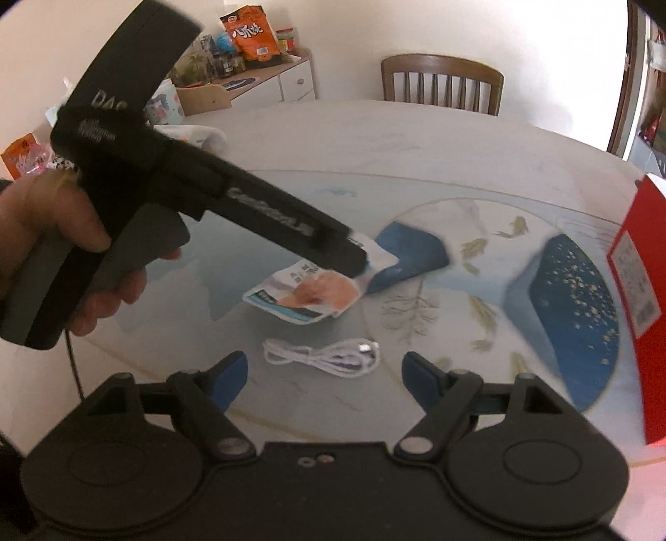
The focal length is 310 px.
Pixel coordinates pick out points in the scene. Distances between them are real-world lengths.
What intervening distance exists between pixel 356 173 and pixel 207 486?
365 millimetres

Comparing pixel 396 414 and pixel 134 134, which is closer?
pixel 134 134

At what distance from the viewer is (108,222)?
0.362ft

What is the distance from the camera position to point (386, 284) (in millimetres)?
245

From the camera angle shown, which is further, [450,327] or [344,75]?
[344,75]

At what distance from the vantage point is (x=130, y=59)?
7.9 cm

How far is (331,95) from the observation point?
113.8 centimetres

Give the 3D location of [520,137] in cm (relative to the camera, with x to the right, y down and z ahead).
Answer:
(33.5, -25.5, 41.3)

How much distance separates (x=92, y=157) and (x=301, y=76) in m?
1.144

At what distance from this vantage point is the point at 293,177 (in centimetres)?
37.0

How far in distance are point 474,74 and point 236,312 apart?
1146 mm

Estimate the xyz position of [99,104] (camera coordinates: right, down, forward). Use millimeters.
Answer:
(-89, -70, 81)

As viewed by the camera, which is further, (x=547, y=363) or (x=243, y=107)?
(x=243, y=107)

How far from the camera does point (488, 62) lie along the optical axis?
813mm

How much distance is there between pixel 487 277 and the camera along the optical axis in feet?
0.776

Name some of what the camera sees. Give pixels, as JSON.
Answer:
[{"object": "white cable", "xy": [324, 356]}]

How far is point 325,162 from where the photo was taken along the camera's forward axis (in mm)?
387

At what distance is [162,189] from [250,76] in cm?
96.4
